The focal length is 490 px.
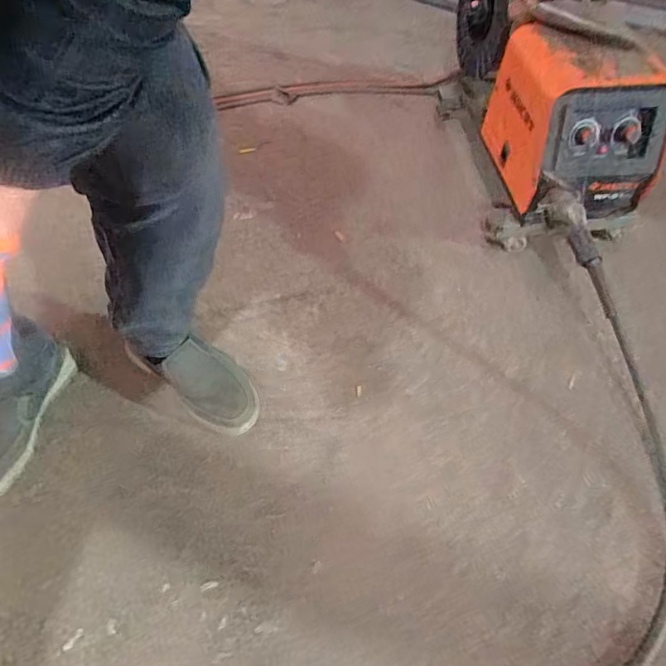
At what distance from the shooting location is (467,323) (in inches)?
34.05

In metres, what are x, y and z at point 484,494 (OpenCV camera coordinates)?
(0.217, 0.232, 0.698)

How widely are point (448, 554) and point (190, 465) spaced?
0.388 meters

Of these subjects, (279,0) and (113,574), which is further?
(279,0)

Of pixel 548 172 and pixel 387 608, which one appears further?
pixel 548 172

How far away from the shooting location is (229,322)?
0.869 metres

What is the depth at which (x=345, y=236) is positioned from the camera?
979mm

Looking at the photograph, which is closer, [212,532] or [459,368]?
[212,532]

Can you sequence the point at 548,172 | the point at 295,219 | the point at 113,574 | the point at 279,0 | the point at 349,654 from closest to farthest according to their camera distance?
1. the point at 349,654
2. the point at 113,574
3. the point at 548,172
4. the point at 295,219
5. the point at 279,0

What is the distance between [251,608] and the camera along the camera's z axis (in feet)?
2.054

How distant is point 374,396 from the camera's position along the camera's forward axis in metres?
0.792

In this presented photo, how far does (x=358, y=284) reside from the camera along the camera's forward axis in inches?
35.92

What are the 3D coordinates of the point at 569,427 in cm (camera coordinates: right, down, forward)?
(37.3, 14.9, 76.0)

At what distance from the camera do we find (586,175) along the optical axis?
0.767 metres

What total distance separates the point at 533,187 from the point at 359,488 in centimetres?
56.0

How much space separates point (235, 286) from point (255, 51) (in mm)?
786

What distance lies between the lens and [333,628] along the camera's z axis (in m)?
0.612

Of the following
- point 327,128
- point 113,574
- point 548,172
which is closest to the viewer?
point 113,574

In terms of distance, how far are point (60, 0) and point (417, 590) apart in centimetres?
69.3

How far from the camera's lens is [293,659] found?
0.595m

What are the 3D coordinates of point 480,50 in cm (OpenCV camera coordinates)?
(28.9, -55.2, 92.7)

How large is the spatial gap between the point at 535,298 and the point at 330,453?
47.8 cm

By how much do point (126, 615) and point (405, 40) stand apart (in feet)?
5.106
